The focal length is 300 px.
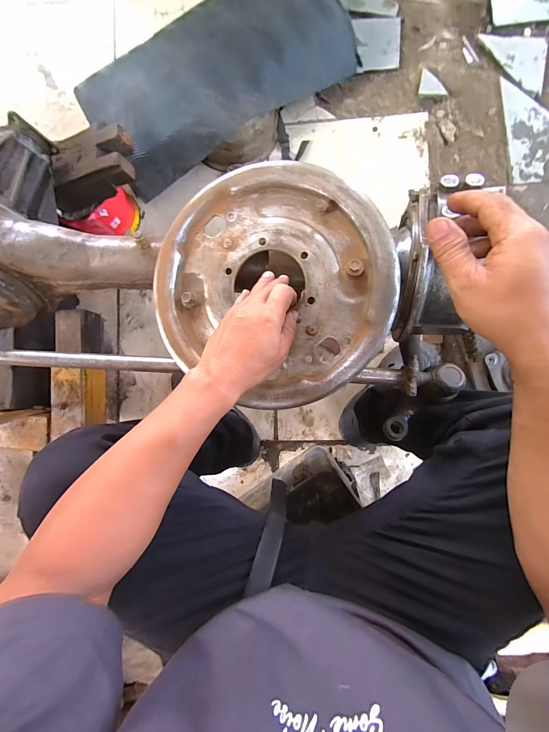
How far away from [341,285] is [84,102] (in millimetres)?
721

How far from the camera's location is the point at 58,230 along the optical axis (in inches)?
16.63

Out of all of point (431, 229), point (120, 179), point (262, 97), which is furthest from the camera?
point (262, 97)

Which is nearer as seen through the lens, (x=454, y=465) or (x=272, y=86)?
(x=454, y=465)

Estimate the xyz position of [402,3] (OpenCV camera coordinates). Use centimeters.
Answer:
(30.1, -85.3, 69.8)

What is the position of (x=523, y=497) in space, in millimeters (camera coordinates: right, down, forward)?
(197, 105, 235)

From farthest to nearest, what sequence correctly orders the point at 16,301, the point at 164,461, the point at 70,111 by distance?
1. the point at 70,111
2. the point at 16,301
3. the point at 164,461

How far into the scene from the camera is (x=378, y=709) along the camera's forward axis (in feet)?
0.660

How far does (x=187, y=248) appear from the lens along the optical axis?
39.2 cm

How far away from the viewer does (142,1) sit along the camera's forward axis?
2.435 ft

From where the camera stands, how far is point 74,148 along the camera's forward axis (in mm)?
550

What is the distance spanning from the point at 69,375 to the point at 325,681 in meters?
0.621

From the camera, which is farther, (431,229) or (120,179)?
(120,179)

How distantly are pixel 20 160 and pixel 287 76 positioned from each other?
55.2 cm

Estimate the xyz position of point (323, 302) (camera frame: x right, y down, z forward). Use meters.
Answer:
(0.060, -0.077, 0.362)

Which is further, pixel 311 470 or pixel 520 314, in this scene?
pixel 311 470

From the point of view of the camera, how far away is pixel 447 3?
69.8 centimetres

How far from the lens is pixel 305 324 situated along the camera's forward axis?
36.6 centimetres

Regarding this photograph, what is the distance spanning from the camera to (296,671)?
0.754ft

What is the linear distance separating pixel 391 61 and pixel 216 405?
36.76 inches

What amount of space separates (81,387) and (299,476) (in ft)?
1.507

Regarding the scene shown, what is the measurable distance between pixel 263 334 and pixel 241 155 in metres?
0.612

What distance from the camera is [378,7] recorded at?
69.9 centimetres
